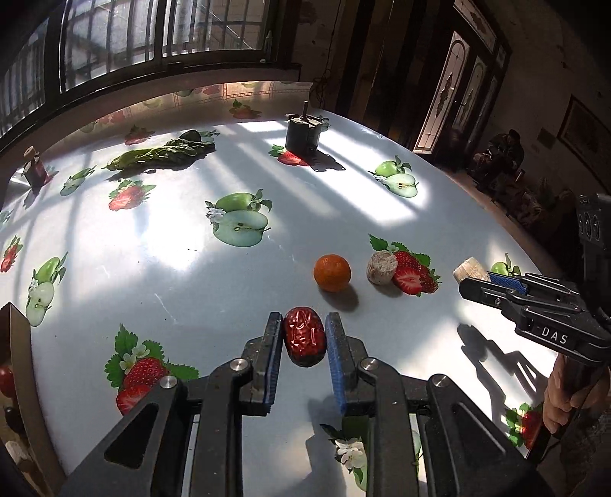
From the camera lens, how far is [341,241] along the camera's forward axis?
0.794 ft

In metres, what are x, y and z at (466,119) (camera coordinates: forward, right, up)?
(2.269, 2.260, 1.917)

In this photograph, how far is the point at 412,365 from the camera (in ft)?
0.533

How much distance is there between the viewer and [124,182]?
0.261m

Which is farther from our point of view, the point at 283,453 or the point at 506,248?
the point at 506,248

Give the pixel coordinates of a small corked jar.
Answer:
(34, 172)

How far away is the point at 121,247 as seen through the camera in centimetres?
18.9

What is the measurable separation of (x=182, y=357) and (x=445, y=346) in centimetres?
21.9

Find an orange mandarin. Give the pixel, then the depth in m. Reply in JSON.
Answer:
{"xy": [332, 272], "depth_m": 0.185}

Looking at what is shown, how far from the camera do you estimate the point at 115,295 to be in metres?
0.156

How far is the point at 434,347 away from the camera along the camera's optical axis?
0.174 meters

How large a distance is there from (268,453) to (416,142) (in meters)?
2.749

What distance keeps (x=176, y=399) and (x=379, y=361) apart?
2.80 inches

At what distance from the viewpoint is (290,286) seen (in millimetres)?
197

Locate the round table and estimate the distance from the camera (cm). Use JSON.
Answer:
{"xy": [172, 267], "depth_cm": 18.7}

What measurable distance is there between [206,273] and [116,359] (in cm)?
11.0

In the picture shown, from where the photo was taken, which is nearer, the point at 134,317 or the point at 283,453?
the point at 283,453

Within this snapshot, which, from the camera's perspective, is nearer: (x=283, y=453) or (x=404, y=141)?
(x=283, y=453)

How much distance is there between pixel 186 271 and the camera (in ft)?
0.616

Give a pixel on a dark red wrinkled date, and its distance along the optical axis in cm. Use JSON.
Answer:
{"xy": [304, 337], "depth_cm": 10.3}

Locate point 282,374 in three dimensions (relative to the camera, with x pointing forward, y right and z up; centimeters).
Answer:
(14.8, -1.5, -8.1)
